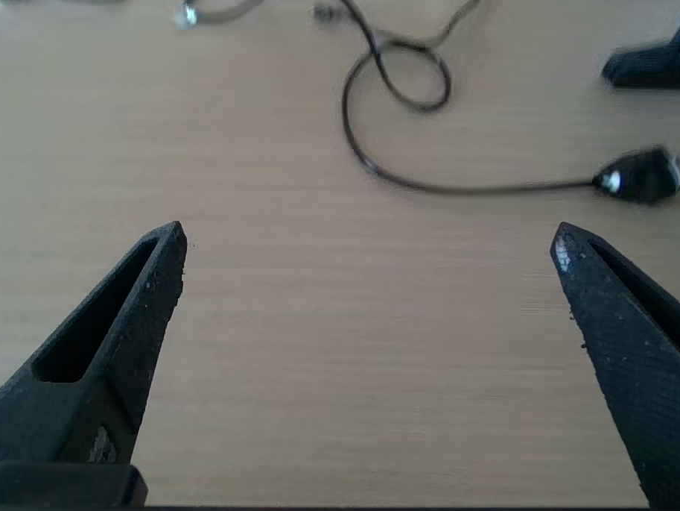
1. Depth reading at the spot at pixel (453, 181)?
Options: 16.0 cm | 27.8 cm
27.8 cm
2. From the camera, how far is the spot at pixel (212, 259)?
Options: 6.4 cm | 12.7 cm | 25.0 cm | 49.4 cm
25.0 cm
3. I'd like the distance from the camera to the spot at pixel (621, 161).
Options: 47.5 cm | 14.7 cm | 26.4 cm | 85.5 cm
26.4 cm
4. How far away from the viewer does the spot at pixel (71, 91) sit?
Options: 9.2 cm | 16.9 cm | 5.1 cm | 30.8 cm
30.8 cm
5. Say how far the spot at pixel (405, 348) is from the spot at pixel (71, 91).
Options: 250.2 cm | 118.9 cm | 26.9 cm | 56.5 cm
26.9 cm
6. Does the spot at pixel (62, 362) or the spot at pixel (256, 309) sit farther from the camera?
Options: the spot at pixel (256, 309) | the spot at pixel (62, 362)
the spot at pixel (256, 309)
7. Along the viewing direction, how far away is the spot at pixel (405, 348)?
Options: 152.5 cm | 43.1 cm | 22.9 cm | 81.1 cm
22.9 cm
